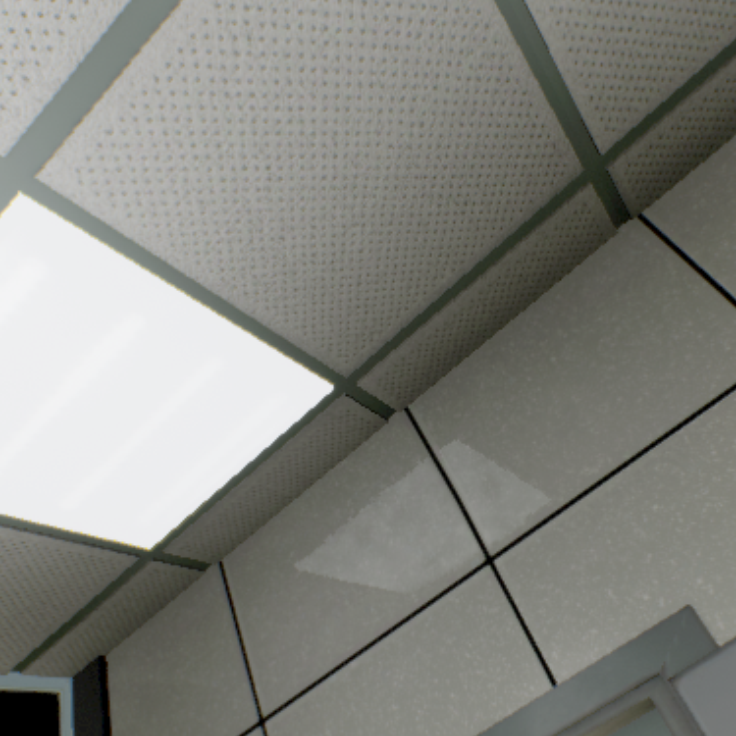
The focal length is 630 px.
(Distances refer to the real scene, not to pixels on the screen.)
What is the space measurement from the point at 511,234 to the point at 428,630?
1208 mm

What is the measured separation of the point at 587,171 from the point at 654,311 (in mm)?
444

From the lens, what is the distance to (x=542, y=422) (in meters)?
1.86

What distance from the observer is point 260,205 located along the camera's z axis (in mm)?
1641

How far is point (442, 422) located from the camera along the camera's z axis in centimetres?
212

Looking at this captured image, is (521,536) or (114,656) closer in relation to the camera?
(521,536)

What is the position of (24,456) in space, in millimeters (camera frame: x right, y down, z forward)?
(-952, 271, 1939)

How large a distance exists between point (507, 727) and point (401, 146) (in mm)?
1488

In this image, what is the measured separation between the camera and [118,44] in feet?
4.54

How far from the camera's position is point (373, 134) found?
160cm

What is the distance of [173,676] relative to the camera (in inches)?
95.6

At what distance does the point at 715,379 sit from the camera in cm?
157

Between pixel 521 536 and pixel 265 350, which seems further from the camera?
pixel 265 350

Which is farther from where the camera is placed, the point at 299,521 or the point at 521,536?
the point at 299,521

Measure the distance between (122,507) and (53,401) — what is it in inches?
19.8

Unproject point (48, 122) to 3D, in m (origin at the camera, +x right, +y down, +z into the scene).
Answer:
(-0.61, -0.46, 1.44)

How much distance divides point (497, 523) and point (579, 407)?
43 centimetres

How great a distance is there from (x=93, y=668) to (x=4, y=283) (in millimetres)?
1880

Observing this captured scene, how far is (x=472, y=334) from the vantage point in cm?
212

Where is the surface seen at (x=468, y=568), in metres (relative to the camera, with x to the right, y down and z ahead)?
(0.30, 0.61, 1.80)

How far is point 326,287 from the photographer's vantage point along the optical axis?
1.84 m

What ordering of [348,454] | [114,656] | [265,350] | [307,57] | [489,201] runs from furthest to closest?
[114,656]
[348,454]
[265,350]
[489,201]
[307,57]

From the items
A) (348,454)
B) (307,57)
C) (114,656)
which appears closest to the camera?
(307,57)
